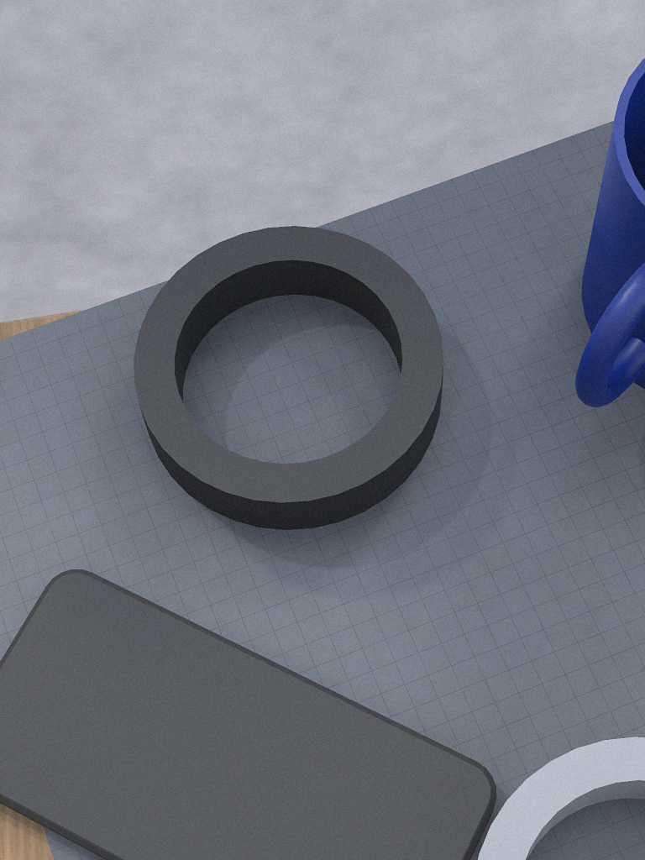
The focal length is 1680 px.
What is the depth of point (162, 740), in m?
0.522
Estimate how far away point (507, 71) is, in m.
1.025
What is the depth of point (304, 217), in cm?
113.9
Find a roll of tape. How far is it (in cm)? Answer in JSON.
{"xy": [268, 276], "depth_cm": 58.2}
